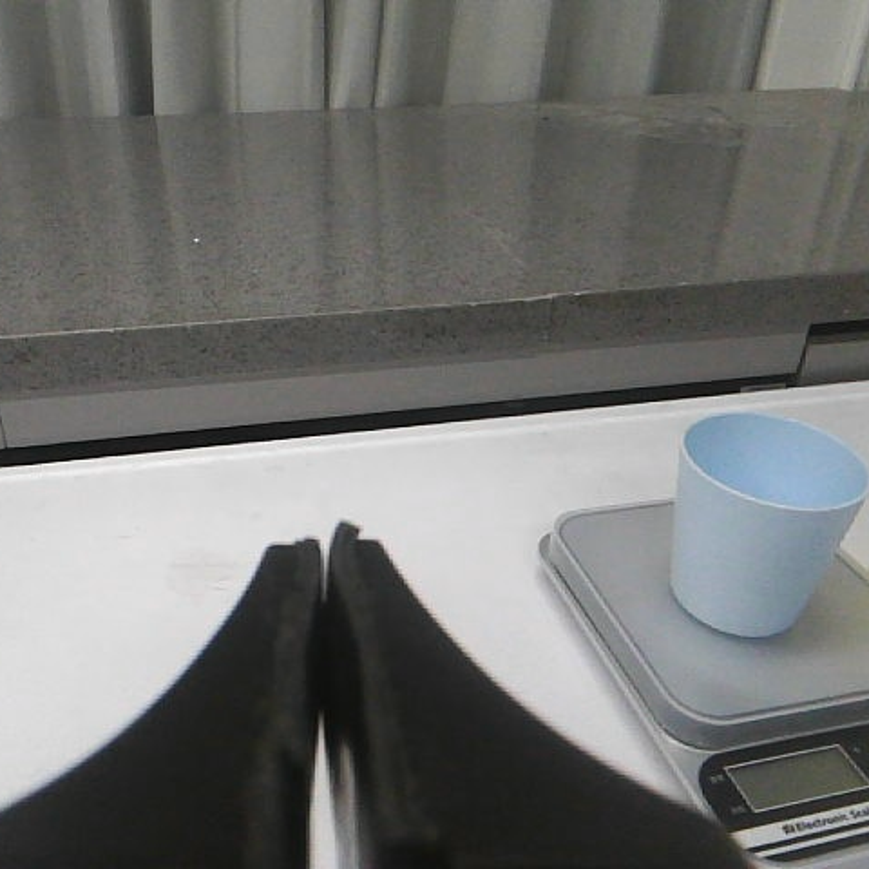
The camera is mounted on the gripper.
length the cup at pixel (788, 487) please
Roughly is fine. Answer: 10 cm.
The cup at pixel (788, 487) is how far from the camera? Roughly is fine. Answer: 41 cm.
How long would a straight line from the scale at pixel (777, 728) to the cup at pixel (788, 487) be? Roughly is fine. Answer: 11 cm.
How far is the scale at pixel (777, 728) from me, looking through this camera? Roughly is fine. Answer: 37 cm.
